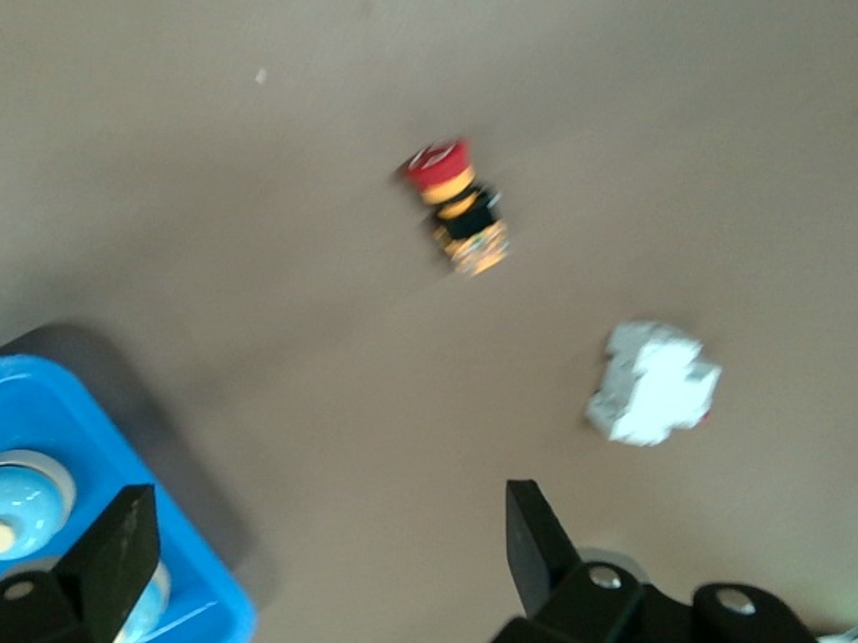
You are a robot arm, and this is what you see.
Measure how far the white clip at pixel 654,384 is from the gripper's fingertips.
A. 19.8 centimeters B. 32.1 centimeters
B

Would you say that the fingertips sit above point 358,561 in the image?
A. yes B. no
A

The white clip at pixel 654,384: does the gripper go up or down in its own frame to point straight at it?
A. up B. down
B

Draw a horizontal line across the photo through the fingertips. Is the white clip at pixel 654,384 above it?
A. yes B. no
A

